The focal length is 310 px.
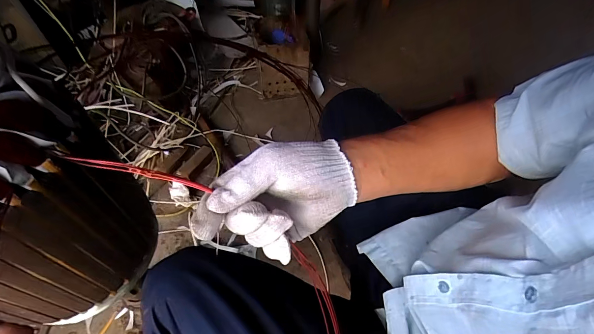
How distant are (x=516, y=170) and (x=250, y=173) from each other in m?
0.28

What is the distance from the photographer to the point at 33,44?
1.06 metres

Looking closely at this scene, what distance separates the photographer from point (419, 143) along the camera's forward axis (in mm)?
328

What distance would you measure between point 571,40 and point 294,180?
6.381 feet

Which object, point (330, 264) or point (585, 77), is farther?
point (330, 264)

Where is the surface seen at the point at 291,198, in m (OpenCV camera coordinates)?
(-0.005, 0.028, 0.279)

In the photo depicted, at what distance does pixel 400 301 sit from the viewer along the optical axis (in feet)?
1.17

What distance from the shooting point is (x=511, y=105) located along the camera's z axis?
1.080ft

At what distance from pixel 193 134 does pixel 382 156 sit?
0.88 meters

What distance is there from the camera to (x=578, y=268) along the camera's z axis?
20.0cm

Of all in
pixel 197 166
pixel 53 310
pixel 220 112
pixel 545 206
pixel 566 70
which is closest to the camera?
pixel 545 206

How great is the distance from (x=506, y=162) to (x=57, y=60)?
139.3cm

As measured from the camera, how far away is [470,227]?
0.36 m

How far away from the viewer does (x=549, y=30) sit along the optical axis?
1455mm

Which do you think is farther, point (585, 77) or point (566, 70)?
point (566, 70)

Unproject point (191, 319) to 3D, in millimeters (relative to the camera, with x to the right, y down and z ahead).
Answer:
(-127, 184, 371)

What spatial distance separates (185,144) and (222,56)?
19.47 inches

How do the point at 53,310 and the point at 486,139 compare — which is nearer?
the point at 486,139

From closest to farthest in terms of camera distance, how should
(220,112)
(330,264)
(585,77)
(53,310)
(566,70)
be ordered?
(585,77), (566,70), (53,310), (330,264), (220,112)

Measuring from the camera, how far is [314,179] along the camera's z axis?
268 mm

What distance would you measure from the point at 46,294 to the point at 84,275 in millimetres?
40

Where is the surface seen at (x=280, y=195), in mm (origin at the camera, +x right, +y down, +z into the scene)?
(-15, 26, 278)

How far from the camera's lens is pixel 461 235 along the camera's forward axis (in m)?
0.35
